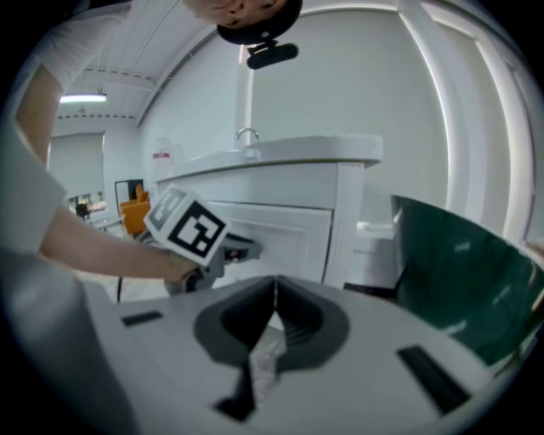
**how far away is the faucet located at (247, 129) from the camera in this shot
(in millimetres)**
673 mm.

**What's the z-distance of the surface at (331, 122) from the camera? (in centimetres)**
70.6 cm.

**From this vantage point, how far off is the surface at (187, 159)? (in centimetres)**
115.3 cm.

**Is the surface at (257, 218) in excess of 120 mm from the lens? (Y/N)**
Y.

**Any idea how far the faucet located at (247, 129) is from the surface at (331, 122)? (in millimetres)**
550 mm.

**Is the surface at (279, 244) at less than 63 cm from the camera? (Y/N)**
Y.

